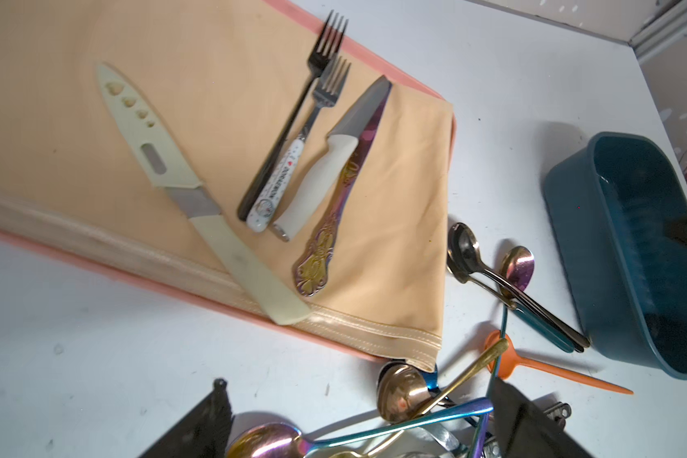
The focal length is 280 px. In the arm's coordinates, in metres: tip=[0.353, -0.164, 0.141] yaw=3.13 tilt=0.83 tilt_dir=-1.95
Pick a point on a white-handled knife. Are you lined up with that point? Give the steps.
White-handled knife: pixel (321, 176)
Spot straight below the gripper: (301, 360)
Gap right in the image ≈ 0.004 m
Gap up in the image ≈ 0.135 m
Image right, in the arm's axes = (cos(yaw), sin(yaw)) = (cos(3.13), sin(3.13)) = (-1.000, 0.012)
Image up, in the arm's axes = (-sin(yaw), cos(yaw)) = (-0.012, -1.000)
Move = gap right × image right + gap up × image up = 0.004 × (-1.000, 0.012) + 0.135 × (-0.012, -1.000) = (-0.006, -0.135) m
Goal = tip + move = (0.353, -0.164) + (-0.006, -0.135) = (0.347, -0.299) m
Distance to move = √((-0.006)² + (-0.135)²) = 0.135 m
Lined up (within 0.02 m)? 0.135 ≥ 0.02, so no
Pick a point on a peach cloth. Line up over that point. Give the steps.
Peach cloth: pixel (212, 58)
Spot straight below the gripper: (301, 360)
Gap right in the image ≈ -0.091 m
Gap up in the image ≈ 0.229 m
Image right, in the arm's axes = (cos(yaw), sin(yaw)) = (cos(3.13), sin(3.13)) = (-1.000, 0.012)
Image up, in the arm's axes = (-sin(yaw), cos(yaw)) = (-0.012, -1.000)
Move = gap right × image right + gap up × image up = -0.091 × (-1.000, 0.012) + 0.229 × (-0.012, -1.000) = (0.088, -0.230) m
Goal = tip + move = (0.353, -0.164) + (0.088, -0.230) = (0.441, -0.394) m
Distance to move = √(0.088² + (-0.230)²) = 0.246 m
Lined up already (within 0.02 m)? 0.246 ≥ 0.02, so no
